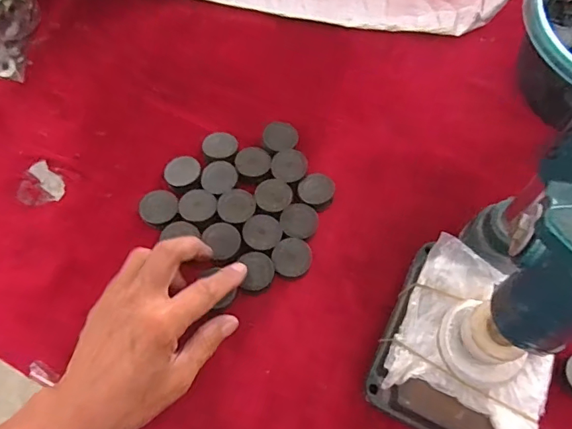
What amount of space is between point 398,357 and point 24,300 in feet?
0.982

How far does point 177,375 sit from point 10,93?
35.0 centimetres

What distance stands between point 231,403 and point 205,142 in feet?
0.754

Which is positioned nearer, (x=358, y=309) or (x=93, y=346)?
(x=93, y=346)

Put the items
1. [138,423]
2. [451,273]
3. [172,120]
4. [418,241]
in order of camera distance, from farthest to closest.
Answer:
[172,120]
[418,241]
[451,273]
[138,423]

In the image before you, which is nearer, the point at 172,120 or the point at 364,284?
the point at 364,284

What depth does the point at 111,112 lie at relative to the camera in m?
0.463

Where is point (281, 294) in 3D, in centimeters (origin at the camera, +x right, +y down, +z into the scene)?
(-0.4, 6.6, 38.6)

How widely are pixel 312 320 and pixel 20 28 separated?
421mm

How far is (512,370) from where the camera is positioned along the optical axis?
319 millimetres

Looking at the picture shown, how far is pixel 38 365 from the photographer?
36.0cm

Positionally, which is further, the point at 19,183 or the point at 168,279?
the point at 19,183

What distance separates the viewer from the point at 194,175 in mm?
428

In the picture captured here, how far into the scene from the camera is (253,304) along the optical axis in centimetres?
38.2

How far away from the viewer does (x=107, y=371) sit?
0.991ft

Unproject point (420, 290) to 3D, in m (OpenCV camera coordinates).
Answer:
(0.104, 0.059, 0.362)

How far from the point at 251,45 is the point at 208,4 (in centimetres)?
7.1

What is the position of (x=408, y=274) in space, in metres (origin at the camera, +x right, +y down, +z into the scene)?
(0.104, 0.051, 0.398)

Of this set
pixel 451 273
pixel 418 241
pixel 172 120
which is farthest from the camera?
pixel 172 120

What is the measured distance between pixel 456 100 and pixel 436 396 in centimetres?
29.5

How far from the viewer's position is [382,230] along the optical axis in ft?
1.385

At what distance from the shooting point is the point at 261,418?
0.349 metres

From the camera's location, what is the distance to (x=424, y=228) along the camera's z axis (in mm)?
420
